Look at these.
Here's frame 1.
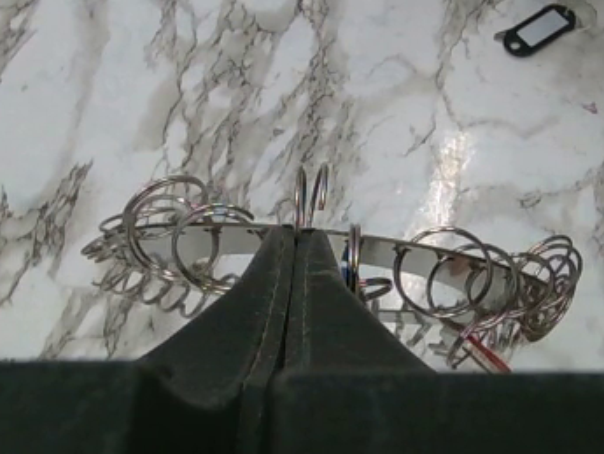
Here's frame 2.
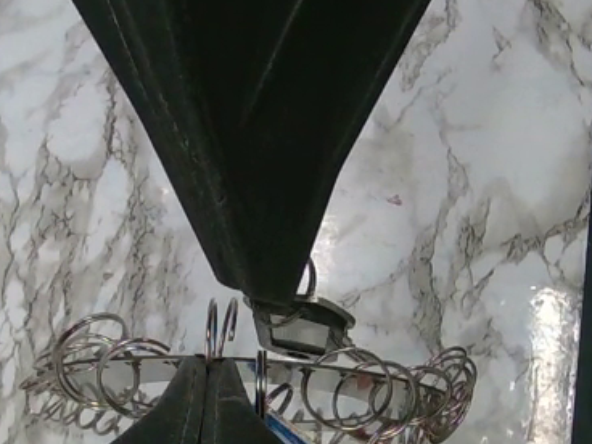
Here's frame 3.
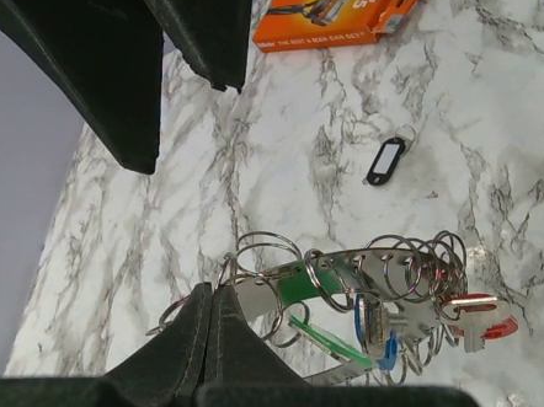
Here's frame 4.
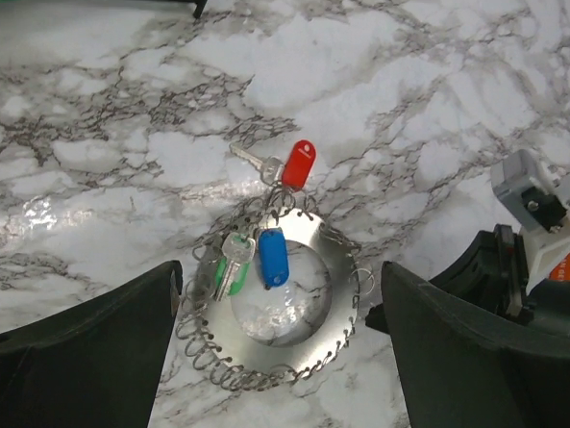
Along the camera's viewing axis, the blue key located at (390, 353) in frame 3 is 18.2 cm out.
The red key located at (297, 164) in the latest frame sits 32.3 cm from the camera.
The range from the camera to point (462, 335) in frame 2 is 35.0 cm.
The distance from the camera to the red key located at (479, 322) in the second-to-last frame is 19.5 cm.
